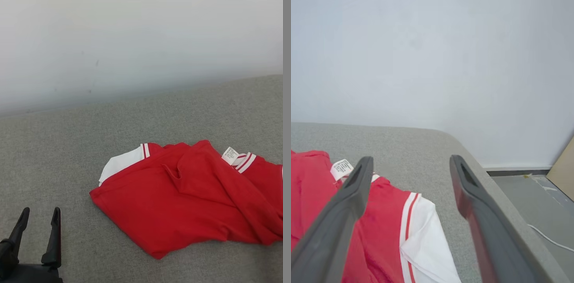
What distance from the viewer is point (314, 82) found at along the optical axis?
0.556 meters

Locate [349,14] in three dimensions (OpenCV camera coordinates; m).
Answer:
(-0.220, -0.338, 0.513)

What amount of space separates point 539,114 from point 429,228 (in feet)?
2.833

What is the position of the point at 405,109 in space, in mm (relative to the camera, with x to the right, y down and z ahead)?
(-96, -113, 693)

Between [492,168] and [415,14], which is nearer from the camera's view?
[415,14]

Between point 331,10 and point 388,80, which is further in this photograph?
point 388,80

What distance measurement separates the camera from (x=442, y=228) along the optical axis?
0.837 feet

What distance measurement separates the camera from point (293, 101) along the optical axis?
1.832ft

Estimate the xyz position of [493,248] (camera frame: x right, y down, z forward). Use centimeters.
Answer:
(2.0, 3.6, 6.2)

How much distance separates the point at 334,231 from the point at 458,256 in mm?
217

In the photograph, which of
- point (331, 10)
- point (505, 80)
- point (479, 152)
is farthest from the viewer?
point (479, 152)

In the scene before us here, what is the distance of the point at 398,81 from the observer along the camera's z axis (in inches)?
25.07

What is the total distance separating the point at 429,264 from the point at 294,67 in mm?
609

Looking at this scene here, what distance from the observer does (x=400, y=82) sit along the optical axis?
0.642 meters

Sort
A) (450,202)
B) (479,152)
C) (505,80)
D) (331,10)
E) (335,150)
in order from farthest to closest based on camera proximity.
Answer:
(479,152) → (505,80) → (331,10) → (335,150) → (450,202)

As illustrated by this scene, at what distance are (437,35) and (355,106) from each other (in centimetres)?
34.0

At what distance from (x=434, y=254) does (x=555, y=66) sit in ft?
2.911

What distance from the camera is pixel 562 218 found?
84.0cm

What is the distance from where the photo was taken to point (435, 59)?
25.39 inches

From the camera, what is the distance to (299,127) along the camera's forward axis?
394 mm

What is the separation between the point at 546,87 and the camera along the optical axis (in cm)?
85.0

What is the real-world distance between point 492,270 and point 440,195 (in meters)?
0.263

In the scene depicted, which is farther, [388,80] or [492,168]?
[492,168]
